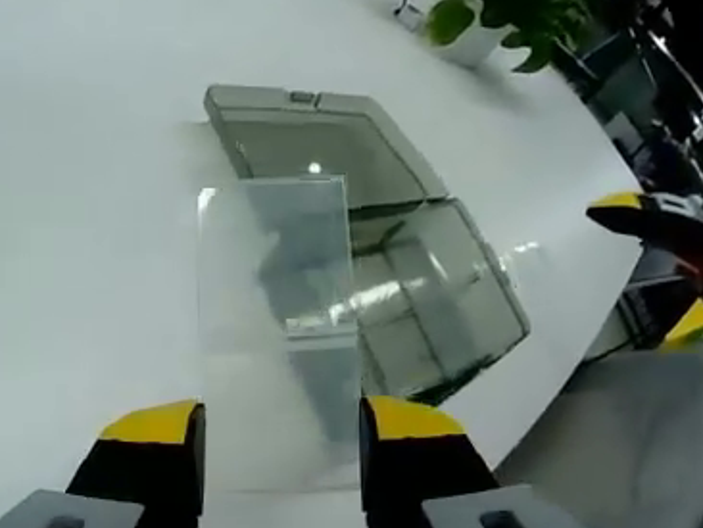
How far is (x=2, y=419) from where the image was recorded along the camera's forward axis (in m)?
0.116

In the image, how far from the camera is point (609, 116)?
404.9 centimetres

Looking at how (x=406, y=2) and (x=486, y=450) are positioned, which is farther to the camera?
(x=406, y=2)

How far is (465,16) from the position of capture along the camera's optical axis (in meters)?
0.541

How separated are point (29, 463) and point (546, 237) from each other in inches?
21.28

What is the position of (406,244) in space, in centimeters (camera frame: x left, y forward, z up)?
(-4.2, 30.7, 1.4)

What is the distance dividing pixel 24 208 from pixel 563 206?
0.664 metres

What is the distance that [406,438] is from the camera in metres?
0.089

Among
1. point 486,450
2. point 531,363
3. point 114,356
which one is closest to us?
point 114,356

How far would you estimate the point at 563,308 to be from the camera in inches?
16.45

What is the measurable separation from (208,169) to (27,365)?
0.533 feet

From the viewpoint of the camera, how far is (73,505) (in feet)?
0.163

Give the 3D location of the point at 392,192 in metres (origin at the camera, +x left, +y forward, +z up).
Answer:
(-0.031, 0.291, 0.051)

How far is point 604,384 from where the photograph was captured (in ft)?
1.105

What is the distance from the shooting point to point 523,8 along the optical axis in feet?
1.684

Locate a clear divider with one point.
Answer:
(273, 273)

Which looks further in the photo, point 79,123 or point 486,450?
point 486,450

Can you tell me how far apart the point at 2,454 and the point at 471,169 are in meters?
0.478
